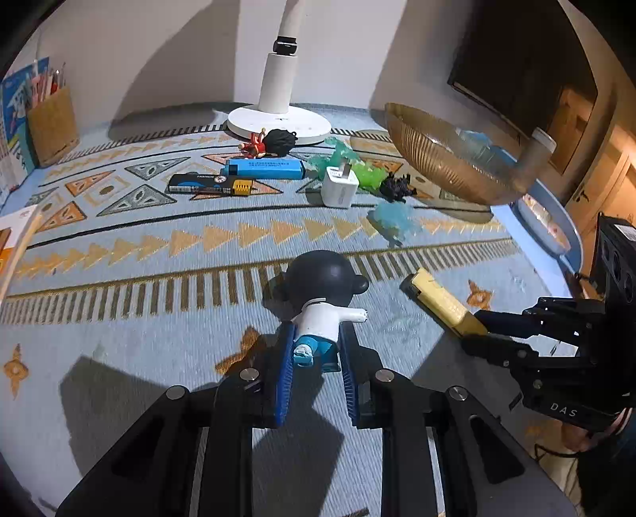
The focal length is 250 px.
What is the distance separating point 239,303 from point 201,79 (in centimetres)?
40.2

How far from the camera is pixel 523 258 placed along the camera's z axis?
26.4cm

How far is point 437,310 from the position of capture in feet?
0.536

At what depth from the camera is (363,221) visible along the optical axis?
219 mm

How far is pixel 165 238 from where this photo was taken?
15.9cm

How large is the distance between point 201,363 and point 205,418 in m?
0.059

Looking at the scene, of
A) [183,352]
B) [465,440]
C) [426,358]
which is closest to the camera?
[465,440]

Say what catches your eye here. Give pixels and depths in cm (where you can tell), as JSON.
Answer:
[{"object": "white charger", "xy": [338, 186], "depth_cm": 20.3}, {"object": "blue lighter", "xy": [264, 169], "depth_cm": 22.1}, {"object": "patterned mat", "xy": [158, 247], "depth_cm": 15.3}, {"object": "black lighter", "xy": [210, 184], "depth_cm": 19.3}, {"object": "pencil holder", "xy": [52, 127]}]

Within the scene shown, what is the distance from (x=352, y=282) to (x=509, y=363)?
122mm

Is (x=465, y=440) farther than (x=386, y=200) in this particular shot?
No

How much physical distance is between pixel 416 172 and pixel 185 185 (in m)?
0.315

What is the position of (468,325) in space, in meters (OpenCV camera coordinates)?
(0.115, 0.045, 0.154)

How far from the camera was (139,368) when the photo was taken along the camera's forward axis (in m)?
0.101

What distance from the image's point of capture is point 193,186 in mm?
190

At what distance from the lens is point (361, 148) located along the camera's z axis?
337mm

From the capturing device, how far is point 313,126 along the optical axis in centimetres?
31.2

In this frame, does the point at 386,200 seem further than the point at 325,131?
No

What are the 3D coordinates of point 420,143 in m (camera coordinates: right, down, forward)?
(0.126, -0.147, 0.248)
